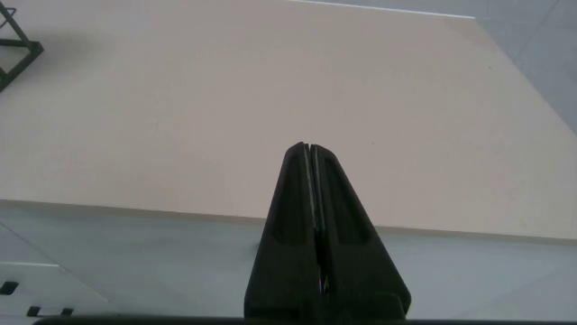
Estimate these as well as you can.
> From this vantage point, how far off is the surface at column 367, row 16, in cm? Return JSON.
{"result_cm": 68.3}
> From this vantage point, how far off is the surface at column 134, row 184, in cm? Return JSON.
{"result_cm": 34.8}
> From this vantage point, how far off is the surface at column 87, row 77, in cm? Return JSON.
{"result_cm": 46.3}
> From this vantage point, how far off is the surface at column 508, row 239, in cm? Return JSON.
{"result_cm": 35.3}
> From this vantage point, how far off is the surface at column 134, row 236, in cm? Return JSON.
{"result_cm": 38.3}
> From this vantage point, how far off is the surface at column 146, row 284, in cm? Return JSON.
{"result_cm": 57.4}
